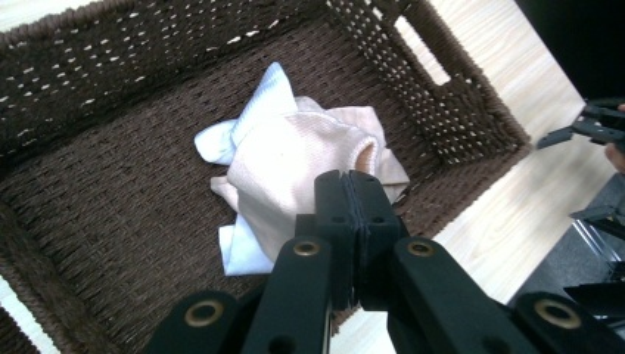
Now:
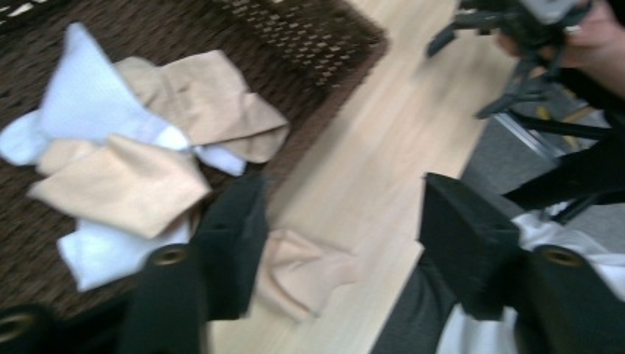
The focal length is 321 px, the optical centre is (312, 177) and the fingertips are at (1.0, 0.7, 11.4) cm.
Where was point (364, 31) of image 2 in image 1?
[512, 133]
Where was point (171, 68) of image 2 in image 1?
[333, 113]
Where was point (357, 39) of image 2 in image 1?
[503, 136]
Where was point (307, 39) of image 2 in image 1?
[448, 118]
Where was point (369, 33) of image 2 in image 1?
[516, 136]
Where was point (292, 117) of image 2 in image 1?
[410, 175]
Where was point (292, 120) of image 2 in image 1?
[410, 177]
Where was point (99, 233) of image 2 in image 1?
[250, 234]
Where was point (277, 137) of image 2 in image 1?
[397, 190]
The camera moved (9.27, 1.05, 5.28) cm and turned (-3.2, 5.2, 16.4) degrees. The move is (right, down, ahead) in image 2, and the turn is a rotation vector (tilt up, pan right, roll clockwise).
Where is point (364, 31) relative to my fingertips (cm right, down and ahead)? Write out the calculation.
In image 1: (512, 133)
Lens distortion: small
Corrected for the turn = (512, 133) rotated by (3.2, -5.2, -16.4) degrees = (454, 68)
Disparity in x = 454 - 364 = 90 px
Pixels from centre = 454 - 312 = 142 px
Depth = (focal length · move right - pixels from centre · move ahead) / disparity = (321 · 9.27 - 142 · 5.28) / 90 = (2975.67 - 749.76) / 90 = 2225.91 / 90 = 24.7 cm
Right of the camera = (x - centre x) · depth / focal length = (364 - 312) · 24.7 / 321 = 4.0 cm
Down from the camera = (y - centre y) · depth / focal length = (31 - 177) · 24.7 / 321 = -11.2 cm
Offset = (right, down, depth) - fingertips = (4.0, -11.2, 24.7) - (1.0, 0.7, 11.4) = (3.0, -11.9, 13.3) cm
Between the fingers? no
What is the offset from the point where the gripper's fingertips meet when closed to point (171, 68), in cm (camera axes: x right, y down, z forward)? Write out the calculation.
In image 1: (333, 113)
Lens distortion: small
Corrected for the turn = (333, 113) rotated by (3.2, -5.2, -16.4) degrees = (283, 95)
Disparity in x = 283 - 171 = 112 px
Pixels from centre = 283 - 312 = -29 px
Depth = (focal length · move right - pixels from centre · move ahead) / disparity = (321 · 9.27 - (-29) · 5.28) / 112 = (2975.67 - (-153.12)) / 112 = 3128.79 / 112 = 27.9 cm
Right of the camera = (x - centre x) · depth / focal length = (171 - 312) · 27.9 / 321 = -12.3 cm
Down from the camera = (y - centre y) · depth / focal length = (68 - 177) · 27.9 / 321 = -9.5 cm
Offset = (right, down, depth) - fingertips = (-12.3, -9.5, 27.9) - (1.0, 0.7, 11.4) = (-13.3, -10.2, 16.5) cm
Between the fingers? no
